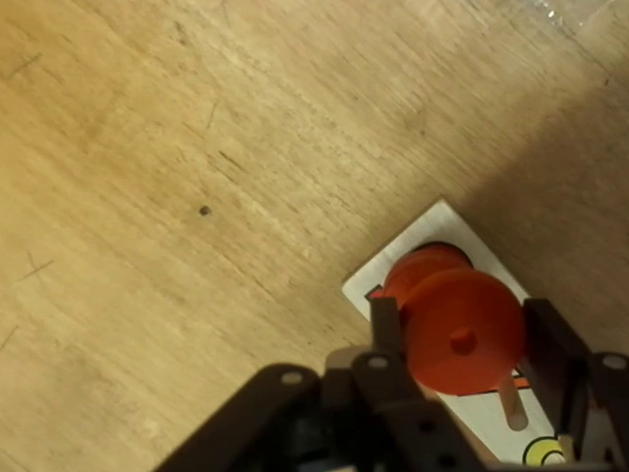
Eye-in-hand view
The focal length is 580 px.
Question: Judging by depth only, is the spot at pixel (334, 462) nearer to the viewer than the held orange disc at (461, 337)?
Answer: yep

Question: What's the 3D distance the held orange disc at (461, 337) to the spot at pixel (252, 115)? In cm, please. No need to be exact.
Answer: 12

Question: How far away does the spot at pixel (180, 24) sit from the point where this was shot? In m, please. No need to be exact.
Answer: 0.23

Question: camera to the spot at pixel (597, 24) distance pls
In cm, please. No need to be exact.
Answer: 20

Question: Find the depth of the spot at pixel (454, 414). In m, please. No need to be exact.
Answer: 0.24

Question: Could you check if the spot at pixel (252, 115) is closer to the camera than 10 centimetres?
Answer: nope

